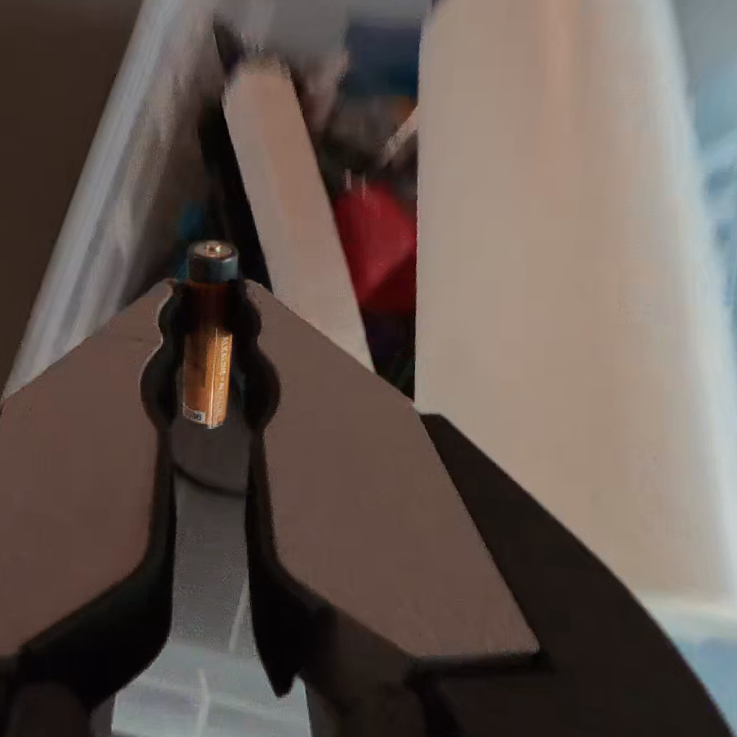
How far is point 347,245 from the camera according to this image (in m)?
0.238

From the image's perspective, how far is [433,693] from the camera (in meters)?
0.066

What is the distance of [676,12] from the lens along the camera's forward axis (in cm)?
26.3

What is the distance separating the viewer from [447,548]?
80 mm

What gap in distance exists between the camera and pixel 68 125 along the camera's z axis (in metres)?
0.261

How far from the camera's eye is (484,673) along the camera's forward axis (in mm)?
69

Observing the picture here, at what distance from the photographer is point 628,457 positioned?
15.0 cm
